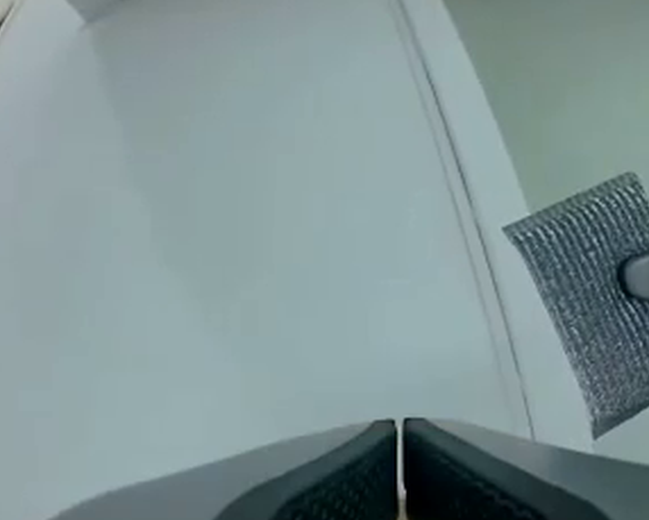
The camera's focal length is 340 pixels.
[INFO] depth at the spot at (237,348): 26.8 inches
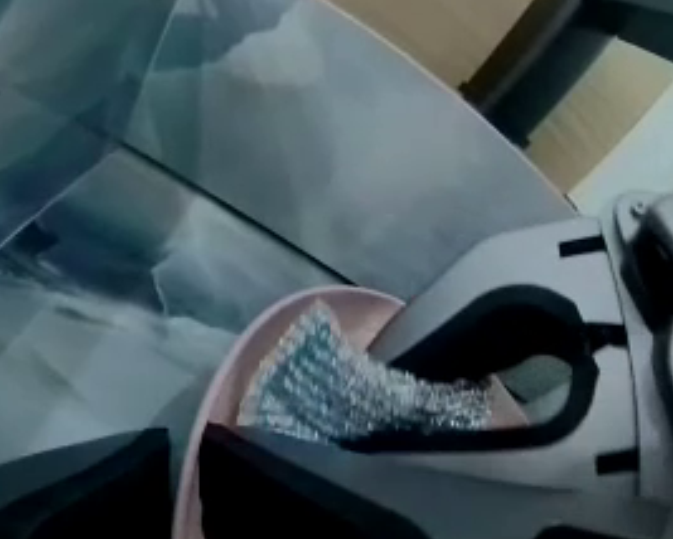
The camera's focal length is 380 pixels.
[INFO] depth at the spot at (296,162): 8.1 inches
